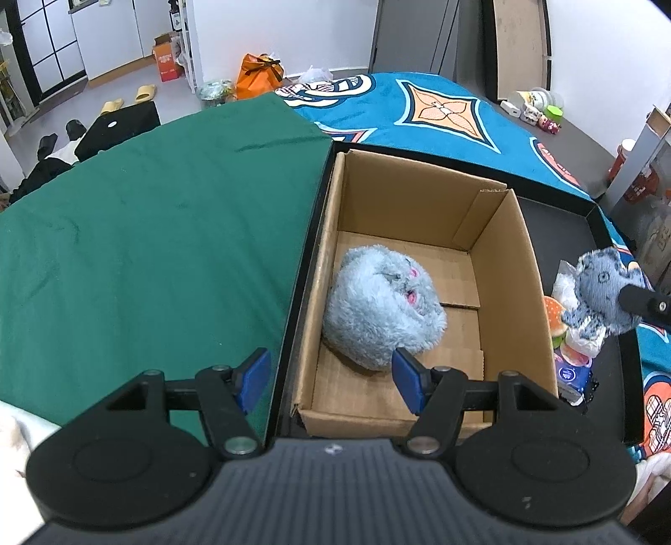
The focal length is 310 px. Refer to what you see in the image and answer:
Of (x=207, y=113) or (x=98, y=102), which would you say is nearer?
(x=207, y=113)

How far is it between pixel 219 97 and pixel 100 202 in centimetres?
94.2

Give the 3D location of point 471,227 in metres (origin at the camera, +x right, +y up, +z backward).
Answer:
(0.126, 0.046, -0.259)

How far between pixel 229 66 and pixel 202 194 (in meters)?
1.103

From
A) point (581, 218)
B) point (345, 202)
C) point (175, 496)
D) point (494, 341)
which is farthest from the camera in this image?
point (581, 218)

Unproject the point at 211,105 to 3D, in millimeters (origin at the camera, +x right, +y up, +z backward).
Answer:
(-476, 686, -1033)

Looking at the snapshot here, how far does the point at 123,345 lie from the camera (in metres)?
0.231

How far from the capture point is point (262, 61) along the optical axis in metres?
0.988

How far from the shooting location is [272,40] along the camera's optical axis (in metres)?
1.029

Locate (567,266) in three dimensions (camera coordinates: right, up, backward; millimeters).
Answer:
(233, 12, -244)

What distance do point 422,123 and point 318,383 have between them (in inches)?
16.35

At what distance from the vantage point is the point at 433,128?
1.401 feet

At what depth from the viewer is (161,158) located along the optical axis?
14.27 inches

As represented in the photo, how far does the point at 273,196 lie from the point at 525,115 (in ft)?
2.076

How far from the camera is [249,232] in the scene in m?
0.302

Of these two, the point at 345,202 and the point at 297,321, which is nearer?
the point at 297,321

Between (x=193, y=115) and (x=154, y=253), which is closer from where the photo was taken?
(x=154, y=253)

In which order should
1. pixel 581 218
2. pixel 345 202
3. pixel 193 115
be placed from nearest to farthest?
1. pixel 345 202
2. pixel 581 218
3. pixel 193 115

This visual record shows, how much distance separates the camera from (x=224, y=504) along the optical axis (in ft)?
0.135

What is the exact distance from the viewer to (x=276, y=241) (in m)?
0.297

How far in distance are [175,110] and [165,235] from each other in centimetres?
127.7

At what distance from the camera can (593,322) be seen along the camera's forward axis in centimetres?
14.9

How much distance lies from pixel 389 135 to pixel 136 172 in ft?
1.181
